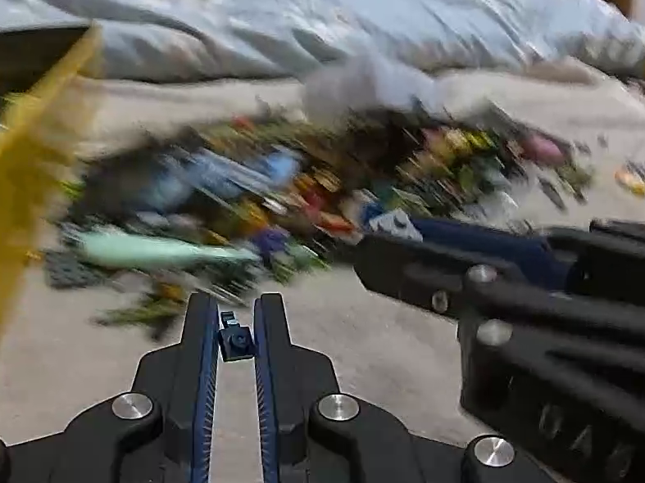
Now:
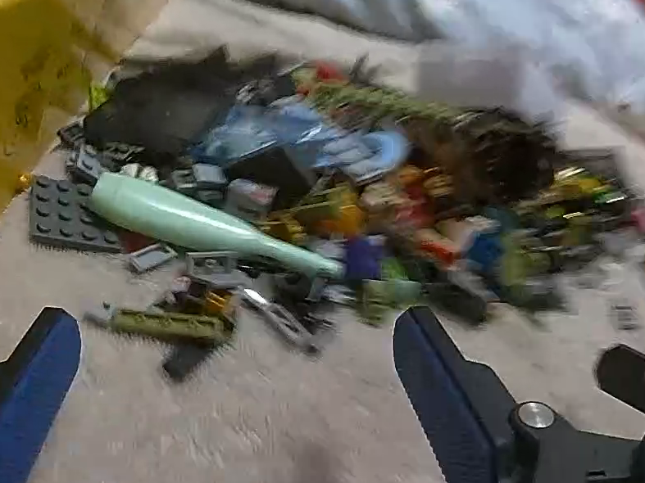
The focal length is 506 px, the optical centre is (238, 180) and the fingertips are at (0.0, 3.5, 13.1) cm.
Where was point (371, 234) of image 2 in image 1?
[275, 226]
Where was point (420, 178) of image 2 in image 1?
[311, 179]
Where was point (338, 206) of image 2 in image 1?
[244, 215]
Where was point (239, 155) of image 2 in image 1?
[172, 200]
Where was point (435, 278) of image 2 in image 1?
[333, 244]
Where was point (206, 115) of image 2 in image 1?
[145, 180]
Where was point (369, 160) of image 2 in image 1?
[263, 179]
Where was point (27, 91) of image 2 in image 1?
[17, 199]
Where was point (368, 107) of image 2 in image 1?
[258, 142]
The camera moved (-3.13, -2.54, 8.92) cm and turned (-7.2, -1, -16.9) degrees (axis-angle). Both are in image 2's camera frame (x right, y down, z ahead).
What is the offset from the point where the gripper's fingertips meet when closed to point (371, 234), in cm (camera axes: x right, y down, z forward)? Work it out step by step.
Match in image 1: (275, 226)
Lens distortion: small
Corrected for the turn = (275, 226) rotated by (7.2, 1, 16.9) degrees = (278, 173)
Disparity in x = 278 - 371 = -93 px
Pixels from centre = 278 - 238 = 40 px
Depth = (focal length * move right - pixels from centre * move ahead) / disparity = (506 * (-3.13) - 40 * 8.92) / (-93) = (-1583.78 - 356.8) / (-93) = -1940.58 / (-93) = 20.9 cm
Right of the camera ≈ 5.7 cm
Down from the camera ≈ 2.3 cm
From the fingertips = (right, down, depth) - fingertips = (5.7, 2.3, 20.9) - (0.0, 3.5, 13.1) = (5.7, -1.2, 7.8) cm
Would the fingertips close on that exact spot? no
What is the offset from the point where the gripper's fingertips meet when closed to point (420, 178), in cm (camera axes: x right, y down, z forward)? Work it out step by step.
Match in image 1: (311, 179)
Lens distortion: too large to triangulate
Depth by eye ≈ 24.2 cm
Right of the camera ≈ 9.1 cm
Down from the camera ≈ -0.1 cm
From the fingertips = (right, down, depth) - fingertips = (9.1, -0.1, 24.2) - (0.0, 3.5, 13.1) = (9.1, -3.6, 11.1) cm
Would the fingertips close on that exact spot? no
